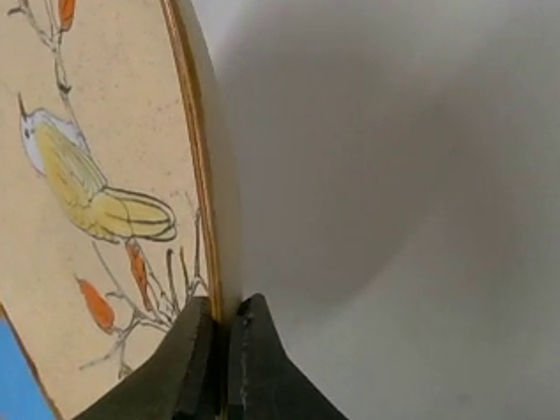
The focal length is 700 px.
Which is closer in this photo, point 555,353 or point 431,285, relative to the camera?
point 555,353

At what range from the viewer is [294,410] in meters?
0.084

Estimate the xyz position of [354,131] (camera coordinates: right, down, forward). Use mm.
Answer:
(27, -29, 257)

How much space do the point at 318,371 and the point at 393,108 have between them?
109mm

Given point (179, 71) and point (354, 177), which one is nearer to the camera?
point (179, 71)

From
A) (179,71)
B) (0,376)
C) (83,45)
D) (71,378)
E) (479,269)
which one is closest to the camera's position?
(179,71)

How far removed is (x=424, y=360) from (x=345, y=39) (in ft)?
0.387

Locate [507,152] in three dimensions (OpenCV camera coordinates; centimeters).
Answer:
(6.7, -1.7, 20.9)

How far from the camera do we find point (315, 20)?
0.886 feet

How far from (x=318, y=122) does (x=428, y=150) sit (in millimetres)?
54

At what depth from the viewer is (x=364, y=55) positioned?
25.1 centimetres

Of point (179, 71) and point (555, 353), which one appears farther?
point (555, 353)

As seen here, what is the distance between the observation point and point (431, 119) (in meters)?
0.229

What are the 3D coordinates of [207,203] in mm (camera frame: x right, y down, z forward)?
(-13, -1, 126)

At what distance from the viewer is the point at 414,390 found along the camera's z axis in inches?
9.51

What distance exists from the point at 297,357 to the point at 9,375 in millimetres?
396

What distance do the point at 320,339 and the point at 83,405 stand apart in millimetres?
94

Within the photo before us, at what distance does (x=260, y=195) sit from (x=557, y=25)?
0.472ft

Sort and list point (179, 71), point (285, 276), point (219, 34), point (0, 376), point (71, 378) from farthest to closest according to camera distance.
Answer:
point (0, 376), point (219, 34), point (285, 276), point (71, 378), point (179, 71)

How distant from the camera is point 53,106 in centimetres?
22.1

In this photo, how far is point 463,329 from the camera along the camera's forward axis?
0.224 metres

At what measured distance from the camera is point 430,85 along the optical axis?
0.752ft

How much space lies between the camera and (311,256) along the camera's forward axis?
0.916 feet
